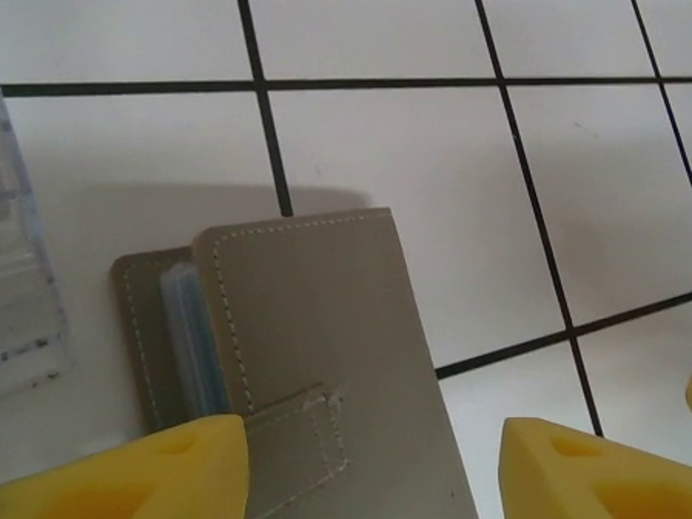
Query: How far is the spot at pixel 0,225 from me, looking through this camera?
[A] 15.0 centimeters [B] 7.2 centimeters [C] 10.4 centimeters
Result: [A] 15.0 centimeters
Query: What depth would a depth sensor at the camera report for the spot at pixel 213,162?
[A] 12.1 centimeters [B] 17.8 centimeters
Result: [B] 17.8 centimeters
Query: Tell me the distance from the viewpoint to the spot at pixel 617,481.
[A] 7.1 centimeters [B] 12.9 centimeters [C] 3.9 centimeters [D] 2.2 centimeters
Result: [A] 7.1 centimeters
